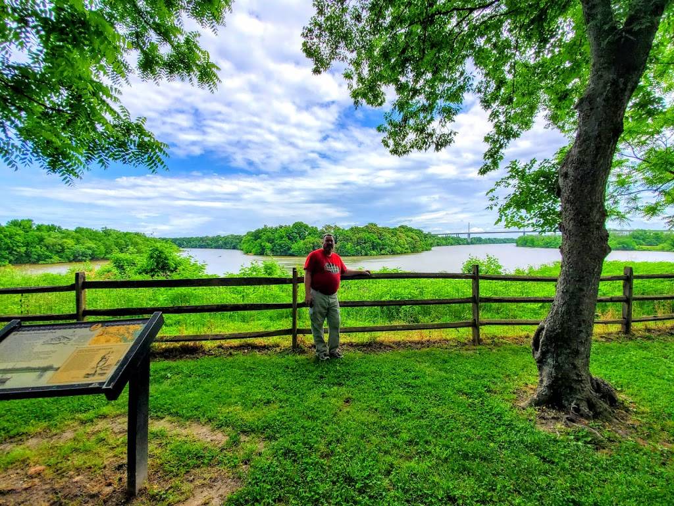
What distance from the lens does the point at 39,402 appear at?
333 cm

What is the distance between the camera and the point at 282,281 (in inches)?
207

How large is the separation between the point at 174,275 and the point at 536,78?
12.2 meters

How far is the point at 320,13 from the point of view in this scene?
4660 millimetres

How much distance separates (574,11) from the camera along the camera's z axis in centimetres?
488

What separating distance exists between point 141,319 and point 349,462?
2.11 m

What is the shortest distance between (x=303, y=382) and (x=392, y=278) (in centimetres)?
257

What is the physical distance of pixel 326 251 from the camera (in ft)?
15.1

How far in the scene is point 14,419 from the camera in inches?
120

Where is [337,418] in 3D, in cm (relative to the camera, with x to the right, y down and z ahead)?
(1, 178, 301)

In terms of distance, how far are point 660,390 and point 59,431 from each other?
280 inches

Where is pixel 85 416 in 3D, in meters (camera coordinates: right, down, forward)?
(-2.79, 1.81, 3.10)

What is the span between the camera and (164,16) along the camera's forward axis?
2.75 meters

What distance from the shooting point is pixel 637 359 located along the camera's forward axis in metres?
4.76

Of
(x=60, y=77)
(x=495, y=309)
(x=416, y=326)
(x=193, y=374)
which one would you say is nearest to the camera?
(x=60, y=77)

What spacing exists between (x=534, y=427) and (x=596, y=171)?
277 cm

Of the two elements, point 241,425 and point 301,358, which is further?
point 301,358

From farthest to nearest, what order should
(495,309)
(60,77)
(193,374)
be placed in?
(495,309) → (193,374) → (60,77)

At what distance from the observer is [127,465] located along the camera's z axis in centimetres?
224

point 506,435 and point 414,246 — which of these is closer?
point 506,435

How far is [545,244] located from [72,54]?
27.0 meters

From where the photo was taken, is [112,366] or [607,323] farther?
[607,323]

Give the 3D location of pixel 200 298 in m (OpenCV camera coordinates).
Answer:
(-4.56, 1.53, 9.35)
